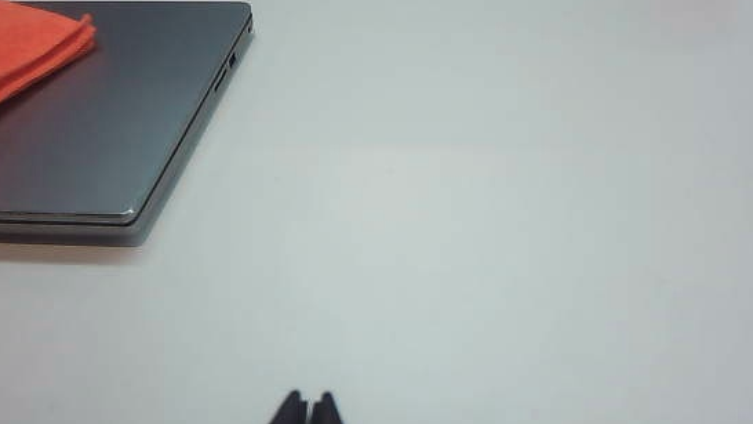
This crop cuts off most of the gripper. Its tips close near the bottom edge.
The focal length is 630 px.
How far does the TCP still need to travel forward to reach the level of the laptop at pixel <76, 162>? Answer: 20.1 centimetres.
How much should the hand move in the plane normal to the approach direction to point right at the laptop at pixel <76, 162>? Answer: 13.9 centimetres to the left, then 7.4 centimetres down.
